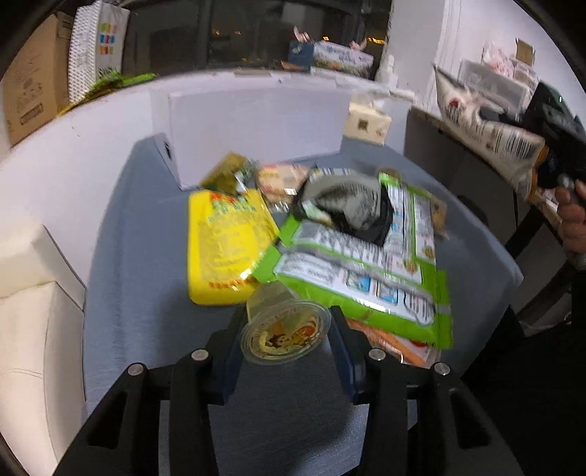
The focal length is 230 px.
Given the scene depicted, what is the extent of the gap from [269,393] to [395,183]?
0.864 feet

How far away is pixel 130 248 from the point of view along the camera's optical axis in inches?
6.91

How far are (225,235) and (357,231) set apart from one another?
0.360 ft

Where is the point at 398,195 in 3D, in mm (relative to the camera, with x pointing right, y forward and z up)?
(127, 234, 68)

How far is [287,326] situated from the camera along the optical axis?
0.315 feet

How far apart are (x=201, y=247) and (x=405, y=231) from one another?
0.625 ft

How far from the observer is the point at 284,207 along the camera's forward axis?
0.235 m

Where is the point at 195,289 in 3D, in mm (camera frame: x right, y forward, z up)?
(-66, 149, -25)

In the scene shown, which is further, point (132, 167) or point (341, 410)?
point (132, 167)

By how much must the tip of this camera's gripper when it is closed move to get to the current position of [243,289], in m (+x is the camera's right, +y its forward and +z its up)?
(-0.032, 0.026, 0.010)

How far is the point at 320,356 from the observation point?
0.454 feet

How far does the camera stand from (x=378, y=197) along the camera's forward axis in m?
0.178

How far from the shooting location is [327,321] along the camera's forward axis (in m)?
0.101

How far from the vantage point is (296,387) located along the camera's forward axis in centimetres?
12.3

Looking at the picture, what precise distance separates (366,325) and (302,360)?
4.8 cm

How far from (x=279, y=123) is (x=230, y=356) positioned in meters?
0.281

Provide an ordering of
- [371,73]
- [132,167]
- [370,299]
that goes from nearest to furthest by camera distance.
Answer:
[370,299]
[132,167]
[371,73]

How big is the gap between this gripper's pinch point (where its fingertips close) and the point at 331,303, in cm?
2.8

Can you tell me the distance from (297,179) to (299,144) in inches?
3.93

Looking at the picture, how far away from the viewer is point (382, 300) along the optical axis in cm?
13.6

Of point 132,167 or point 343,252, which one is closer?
point 343,252

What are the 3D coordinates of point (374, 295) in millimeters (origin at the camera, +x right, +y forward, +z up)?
(56, 138, -27)

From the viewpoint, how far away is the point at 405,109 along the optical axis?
0.590 meters

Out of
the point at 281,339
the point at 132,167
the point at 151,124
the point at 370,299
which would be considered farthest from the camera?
the point at 151,124

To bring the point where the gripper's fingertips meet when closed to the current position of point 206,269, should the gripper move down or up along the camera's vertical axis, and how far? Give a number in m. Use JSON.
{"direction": "up", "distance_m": 0.023}

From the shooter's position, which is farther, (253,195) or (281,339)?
(253,195)

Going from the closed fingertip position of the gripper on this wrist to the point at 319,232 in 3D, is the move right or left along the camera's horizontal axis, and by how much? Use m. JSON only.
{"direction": "right", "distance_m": 0.024}
